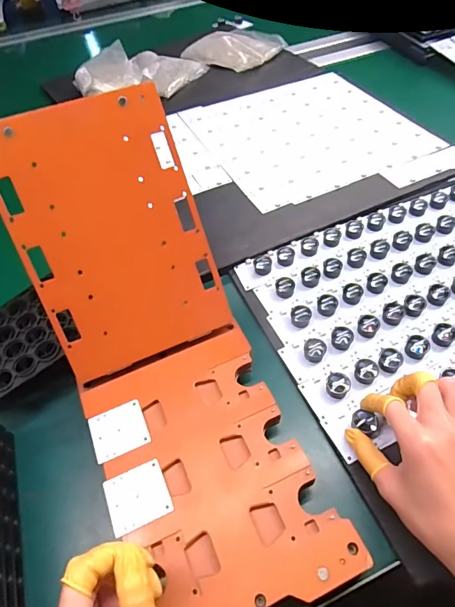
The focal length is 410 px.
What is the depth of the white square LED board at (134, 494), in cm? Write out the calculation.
Edges: (108, 511), (166, 484)
Physical span ≈ 5.2 cm
Span in pixels = √((166 - 108)² + (511 - 484)²) = 64 px
Distance from the camera = focal length × physical span / span in pixels = 410 × 5.2 / 64 = 33.3 cm
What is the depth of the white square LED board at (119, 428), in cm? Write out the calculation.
Edges: (92, 442), (145, 419)
Physical span ≈ 5.2 cm
Span in pixels = √((145 - 92)² + (442 - 419)²) = 58 px
Distance from the camera = focal length × physical span / span in pixels = 410 × 5.2 / 58 = 36.8 cm
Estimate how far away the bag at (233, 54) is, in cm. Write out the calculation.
Edges: (187, 47), (278, 54)
Physical span ≈ 20.0 cm
Span in pixels = √((278 - 187)² + (54 - 47)²) = 91 px
Distance from the camera = focal length × physical span / span in pixels = 410 × 20.0 / 91 = 90.1 cm
